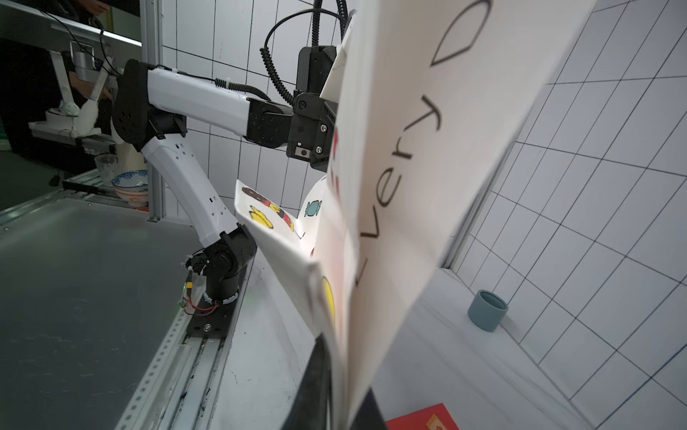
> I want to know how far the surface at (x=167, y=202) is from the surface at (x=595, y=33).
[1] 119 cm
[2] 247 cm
1
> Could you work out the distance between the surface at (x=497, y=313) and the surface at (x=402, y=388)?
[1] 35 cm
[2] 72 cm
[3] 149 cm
1
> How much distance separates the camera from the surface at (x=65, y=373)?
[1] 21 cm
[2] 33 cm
2
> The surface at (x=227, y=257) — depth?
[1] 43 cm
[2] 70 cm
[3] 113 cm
1
